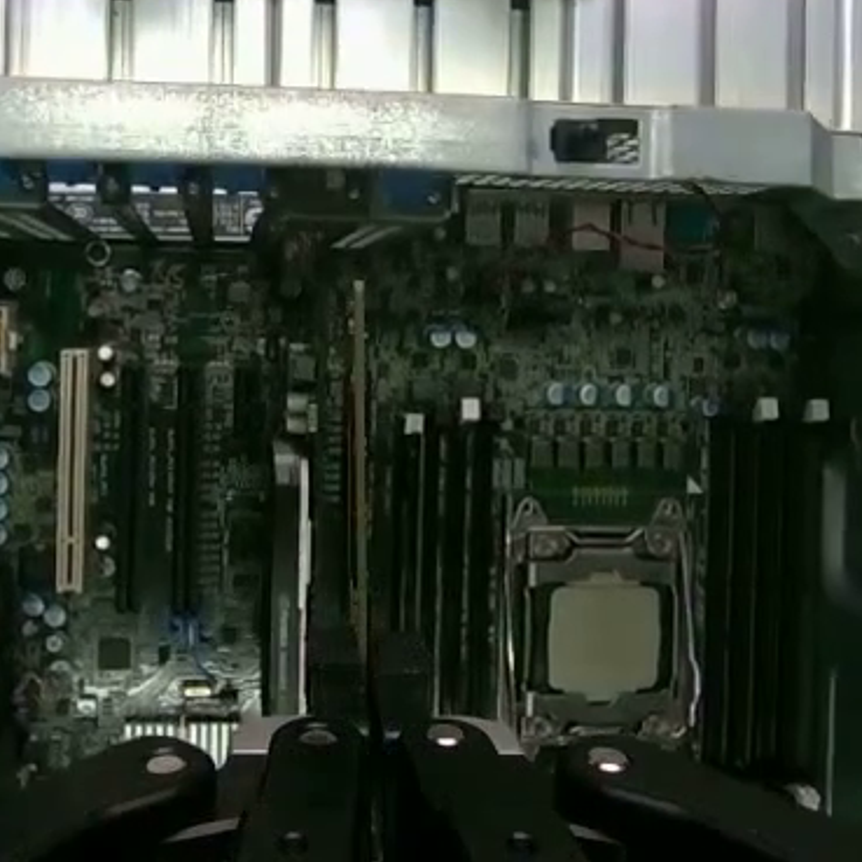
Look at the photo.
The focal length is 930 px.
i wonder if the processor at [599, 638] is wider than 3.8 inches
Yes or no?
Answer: no
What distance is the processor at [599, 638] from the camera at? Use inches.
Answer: 14 inches
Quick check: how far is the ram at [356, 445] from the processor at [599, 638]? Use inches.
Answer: 5 inches
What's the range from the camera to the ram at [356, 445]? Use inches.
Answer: 13 inches
